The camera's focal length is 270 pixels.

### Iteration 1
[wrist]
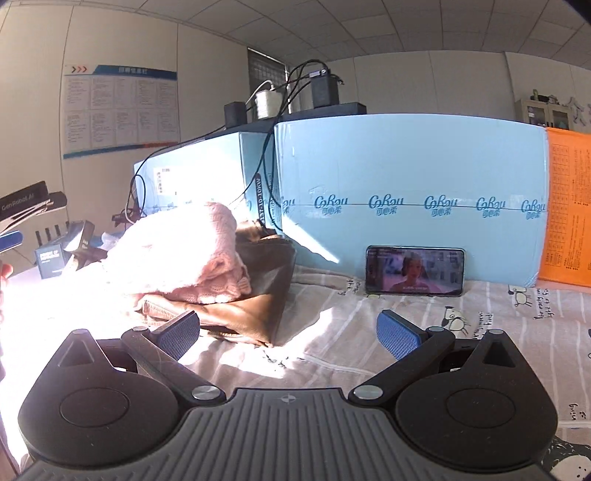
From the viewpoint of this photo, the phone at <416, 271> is 382 mm away.

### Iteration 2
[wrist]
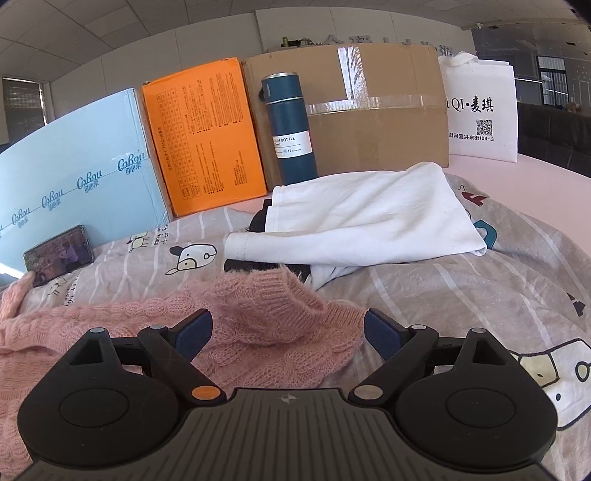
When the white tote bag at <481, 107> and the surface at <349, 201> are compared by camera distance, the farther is the white tote bag at <481, 107>.
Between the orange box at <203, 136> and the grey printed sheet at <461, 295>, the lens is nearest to the grey printed sheet.

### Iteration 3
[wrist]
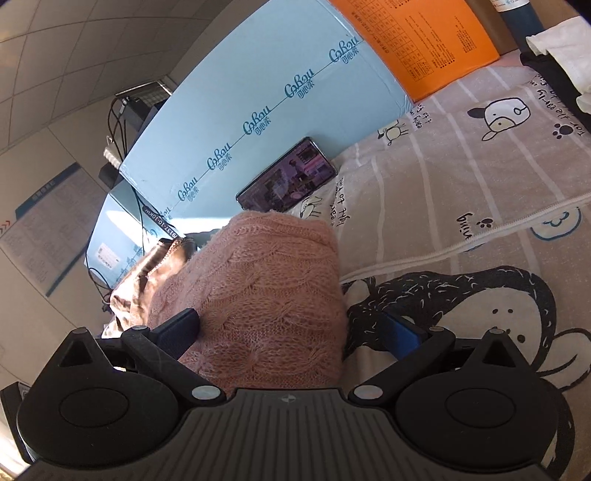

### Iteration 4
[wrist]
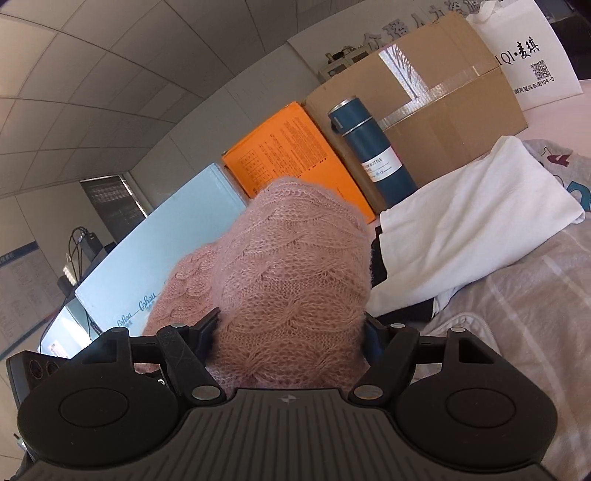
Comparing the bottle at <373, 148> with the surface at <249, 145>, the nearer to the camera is the bottle at <373, 148>.
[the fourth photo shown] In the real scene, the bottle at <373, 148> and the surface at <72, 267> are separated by 784 mm, point to point.
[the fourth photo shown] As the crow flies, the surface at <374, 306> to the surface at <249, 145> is 418 mm.
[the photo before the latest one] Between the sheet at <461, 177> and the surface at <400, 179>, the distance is 63 mm.
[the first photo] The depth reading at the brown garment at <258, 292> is 338 mm.
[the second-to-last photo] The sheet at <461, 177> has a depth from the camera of 178 mm.
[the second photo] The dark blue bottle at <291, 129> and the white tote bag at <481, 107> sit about 481 mm from each other.
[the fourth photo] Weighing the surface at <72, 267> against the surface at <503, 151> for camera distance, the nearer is the surface at <503, 151>.
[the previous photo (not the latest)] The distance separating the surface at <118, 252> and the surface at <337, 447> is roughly 757 mm.
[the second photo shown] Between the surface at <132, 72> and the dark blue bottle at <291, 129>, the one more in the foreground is the dark blue bottle at <291, 129>.
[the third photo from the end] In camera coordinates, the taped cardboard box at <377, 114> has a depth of 475 mm.
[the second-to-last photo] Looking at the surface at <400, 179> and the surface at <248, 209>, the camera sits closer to the surface at <400, 179>.
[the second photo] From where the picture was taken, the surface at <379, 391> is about 58 mm away.
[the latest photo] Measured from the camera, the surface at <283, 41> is 3287 mm away.
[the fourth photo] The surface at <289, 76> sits 3528 mm from the camera.
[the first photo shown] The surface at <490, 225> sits 337 mm from the camera.
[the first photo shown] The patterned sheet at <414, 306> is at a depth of 323 mm.
